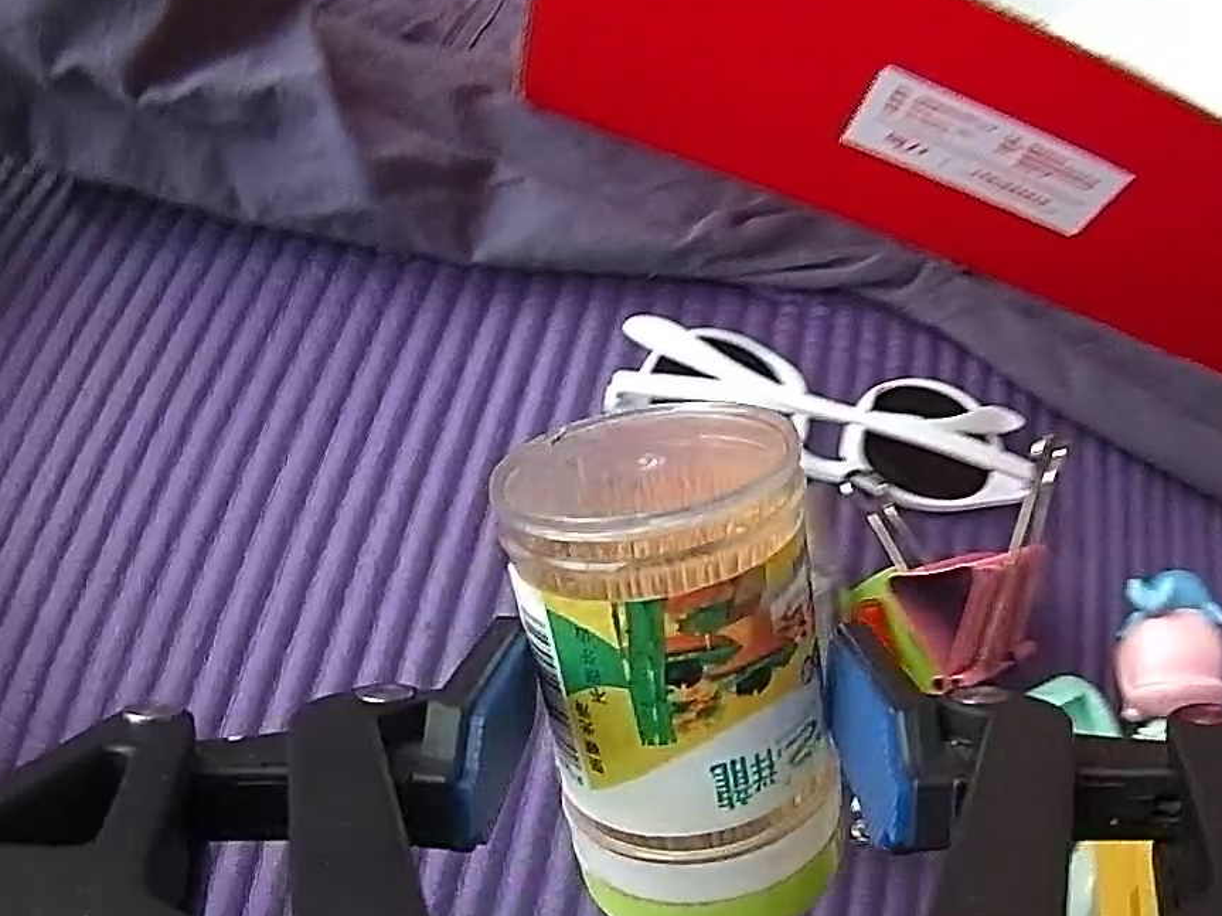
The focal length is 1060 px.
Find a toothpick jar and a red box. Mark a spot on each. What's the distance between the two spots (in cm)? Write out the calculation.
Toothpick jar: at (678, 666), depth ~ 11.9 cm
Red box: at (976, 128), depth ~ 28.1 cm
Offset across the image ~ 13.2 cm
Depth offset = 28.1 - 11.9 = 16.2 cm
Total distance = sqrt(offset across the image**2 + depth offset**2) = sqrt(13.2**2 + 16.2**2) = 20.9 cm
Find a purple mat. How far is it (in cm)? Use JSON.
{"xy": [126, 439], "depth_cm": 25.0}
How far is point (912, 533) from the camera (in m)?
0.287
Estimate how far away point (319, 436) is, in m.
0.263
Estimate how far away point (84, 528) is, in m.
0.235
